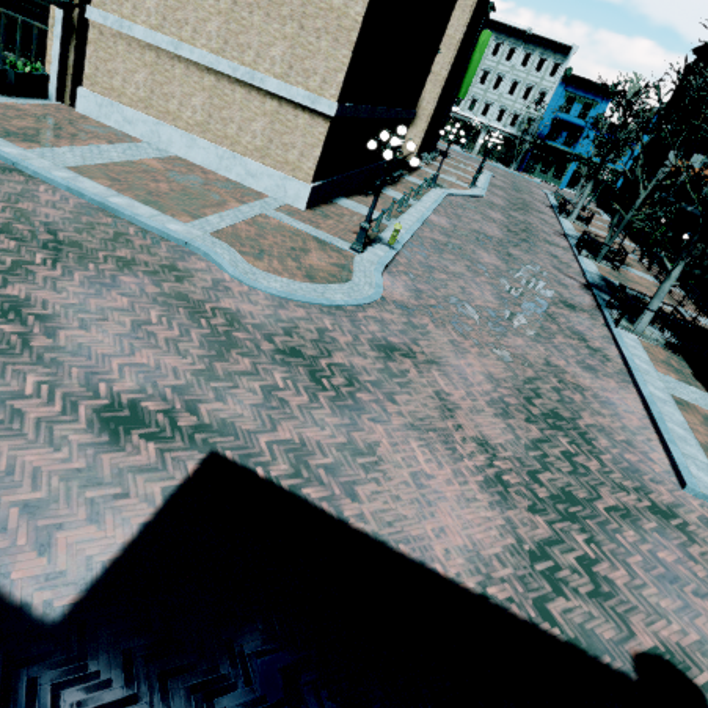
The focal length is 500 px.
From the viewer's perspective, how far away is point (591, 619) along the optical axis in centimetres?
669

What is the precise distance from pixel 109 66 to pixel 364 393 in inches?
605

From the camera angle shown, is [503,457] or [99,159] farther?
[99,159]

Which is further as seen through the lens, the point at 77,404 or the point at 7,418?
the point at 77,404

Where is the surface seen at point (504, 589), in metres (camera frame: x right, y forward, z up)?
(1.83, 6.57, -2.83)

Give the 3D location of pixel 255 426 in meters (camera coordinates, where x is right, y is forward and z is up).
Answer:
(-1.42, 7.30, -1.00)

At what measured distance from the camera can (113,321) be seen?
811cm

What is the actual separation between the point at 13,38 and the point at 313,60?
11.9m

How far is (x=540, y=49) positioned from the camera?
167 ft

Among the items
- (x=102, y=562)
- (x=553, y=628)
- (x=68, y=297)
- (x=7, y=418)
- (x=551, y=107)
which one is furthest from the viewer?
(x=551, y=107)

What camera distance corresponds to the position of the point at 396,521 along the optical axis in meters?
6.81

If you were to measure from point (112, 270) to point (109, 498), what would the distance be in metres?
5.27

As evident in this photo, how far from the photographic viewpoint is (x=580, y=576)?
23.6ft

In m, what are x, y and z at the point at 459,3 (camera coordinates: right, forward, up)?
(6.72, 29.83, 22.29)

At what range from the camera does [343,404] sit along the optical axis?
847cm

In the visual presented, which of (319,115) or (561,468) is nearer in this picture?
(561,468)

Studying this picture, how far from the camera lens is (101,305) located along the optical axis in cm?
834

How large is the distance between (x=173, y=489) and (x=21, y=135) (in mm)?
12742

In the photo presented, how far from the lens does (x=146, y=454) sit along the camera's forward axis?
6.23 m

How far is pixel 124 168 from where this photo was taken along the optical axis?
45.2 ft

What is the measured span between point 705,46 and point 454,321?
4346 centimetres

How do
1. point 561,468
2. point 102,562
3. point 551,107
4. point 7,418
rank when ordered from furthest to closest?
1. point 551,107
2. point 561,468
3. point 7,418
4. point 102,562

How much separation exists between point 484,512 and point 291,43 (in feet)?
45.6
